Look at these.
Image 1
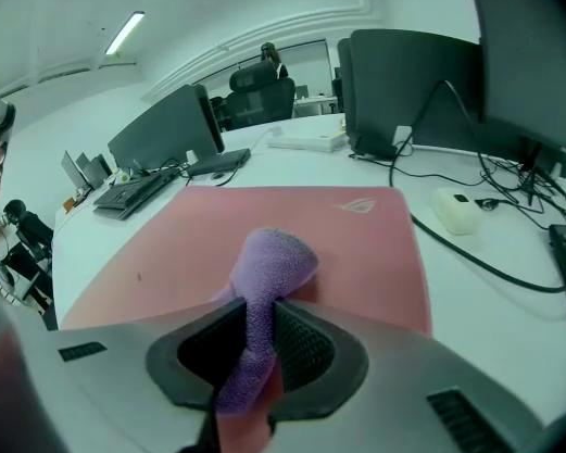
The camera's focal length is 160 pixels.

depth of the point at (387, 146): 0.279 m
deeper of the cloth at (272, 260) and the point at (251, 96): the point at (251, 96)
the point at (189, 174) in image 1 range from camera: 0.422 m
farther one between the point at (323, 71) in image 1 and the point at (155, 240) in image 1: the point at (323, 71) in image 1
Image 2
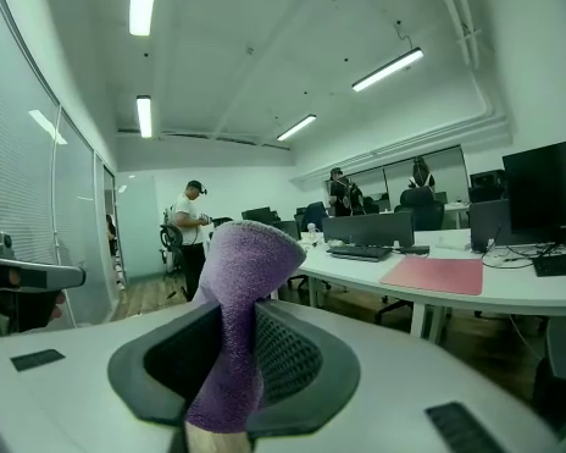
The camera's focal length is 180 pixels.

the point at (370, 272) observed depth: 0.985 m
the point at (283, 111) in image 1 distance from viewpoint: 0.897 m
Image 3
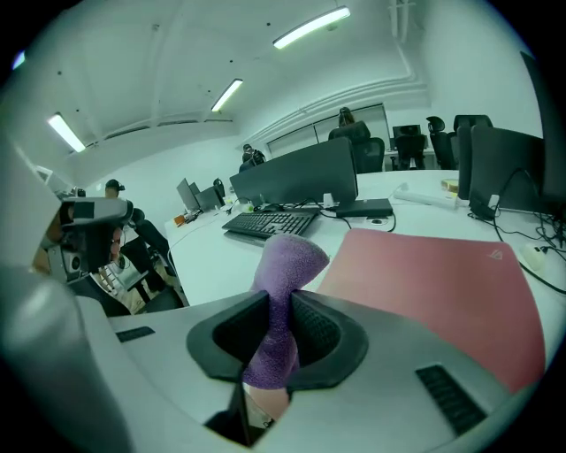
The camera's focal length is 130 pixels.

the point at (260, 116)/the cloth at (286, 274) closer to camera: the cloth at (286, 274)
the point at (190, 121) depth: 3.057 m
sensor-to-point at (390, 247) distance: 0.246 m
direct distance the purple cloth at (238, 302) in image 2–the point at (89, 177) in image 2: 2.879 m
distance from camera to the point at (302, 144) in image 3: 3.552 m
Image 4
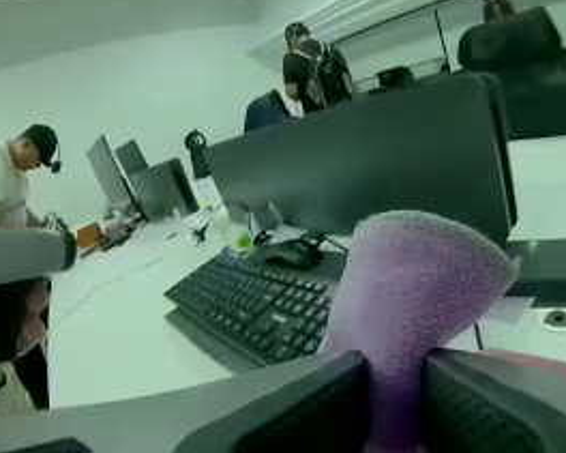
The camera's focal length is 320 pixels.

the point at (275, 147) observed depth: 0.654 m
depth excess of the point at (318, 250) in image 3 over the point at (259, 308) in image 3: 0.028 m
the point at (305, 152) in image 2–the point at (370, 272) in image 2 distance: 5.132 m
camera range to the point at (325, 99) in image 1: 2.069 m
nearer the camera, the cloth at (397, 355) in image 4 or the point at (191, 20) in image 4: the cloth at (397, 355) in image 4
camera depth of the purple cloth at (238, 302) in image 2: 0.097 m
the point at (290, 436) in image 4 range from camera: 0.076 m
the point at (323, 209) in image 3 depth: 0.510 m
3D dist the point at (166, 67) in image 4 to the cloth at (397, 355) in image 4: 4.598 m
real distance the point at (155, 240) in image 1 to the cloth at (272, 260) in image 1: 0.242 m
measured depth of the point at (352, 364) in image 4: 0.097 m
